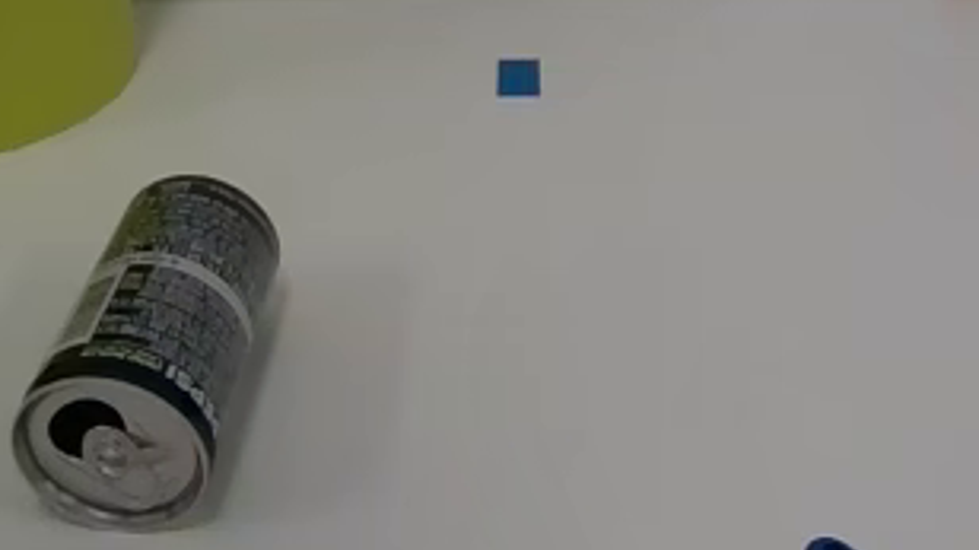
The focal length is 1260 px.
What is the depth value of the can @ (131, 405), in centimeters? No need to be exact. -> Roughly 32 cm.
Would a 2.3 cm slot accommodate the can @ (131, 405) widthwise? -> No.
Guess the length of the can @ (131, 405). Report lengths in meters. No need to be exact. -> Roughly 0.11 m.
